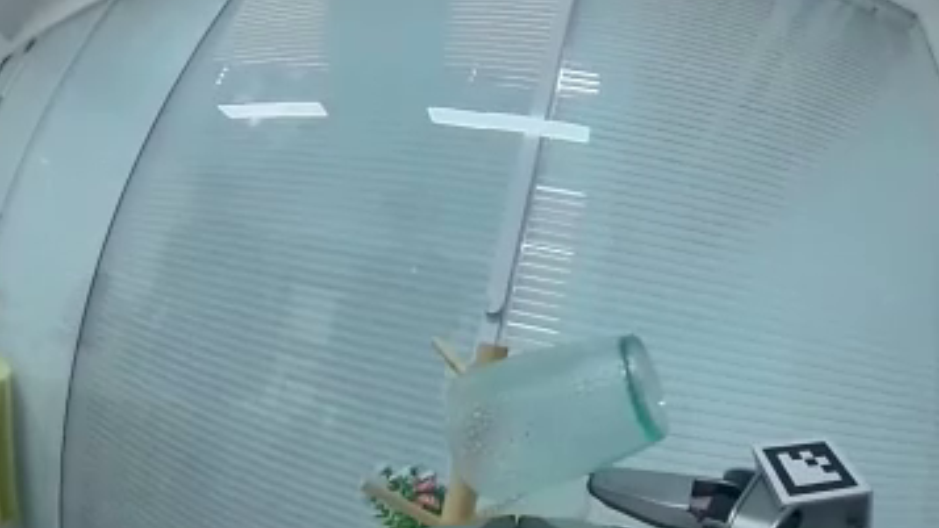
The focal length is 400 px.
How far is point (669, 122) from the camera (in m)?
0.73
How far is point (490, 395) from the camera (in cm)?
19.3
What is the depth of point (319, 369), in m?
0.67
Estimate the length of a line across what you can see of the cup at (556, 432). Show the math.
Real size ≈ 6.6 cm
Edges: (530, 351), (572, 478)
Size in pixels = √((572 - 530)² + (478 - 351)²) = 134 px
